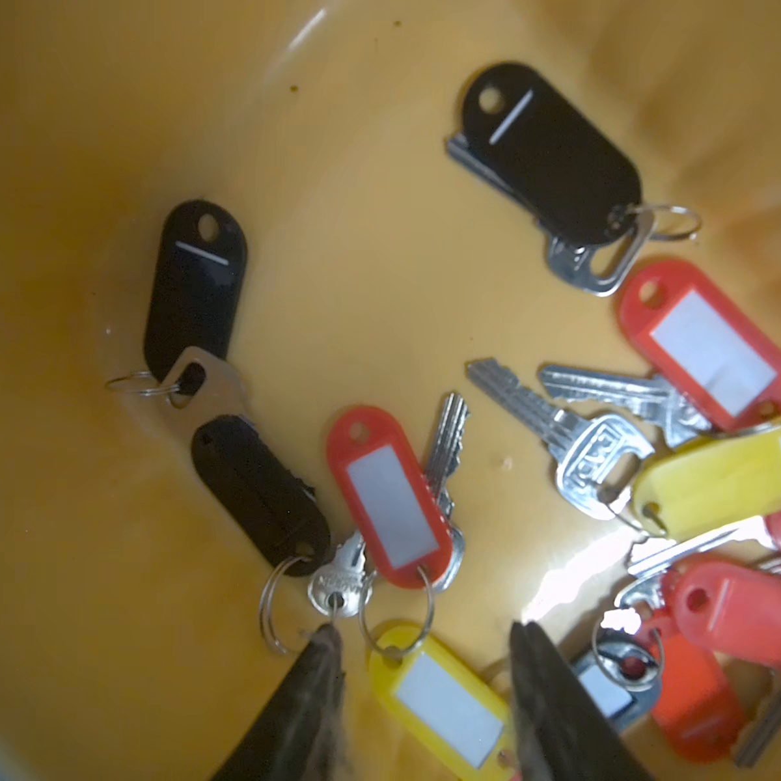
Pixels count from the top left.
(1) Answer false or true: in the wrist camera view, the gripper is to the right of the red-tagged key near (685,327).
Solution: false
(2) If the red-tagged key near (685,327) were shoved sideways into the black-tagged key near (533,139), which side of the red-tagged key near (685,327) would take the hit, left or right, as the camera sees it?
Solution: left
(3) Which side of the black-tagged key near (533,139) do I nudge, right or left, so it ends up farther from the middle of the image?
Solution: left
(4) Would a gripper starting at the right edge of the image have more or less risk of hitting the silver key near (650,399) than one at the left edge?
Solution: more
